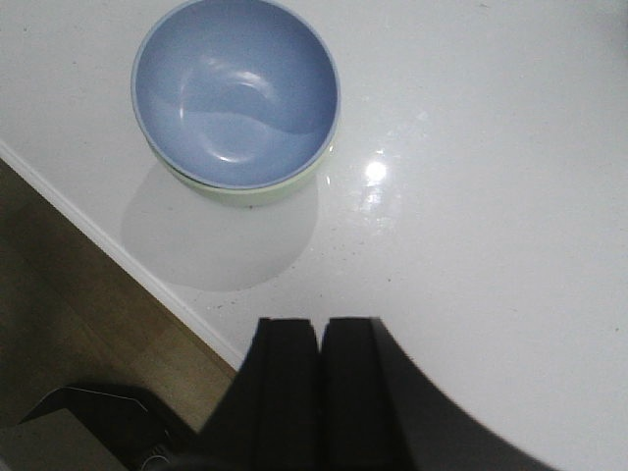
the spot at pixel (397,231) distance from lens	36.0 cm
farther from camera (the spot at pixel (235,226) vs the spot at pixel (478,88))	the spot at pixel (478,88)
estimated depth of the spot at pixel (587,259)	35.6 cm
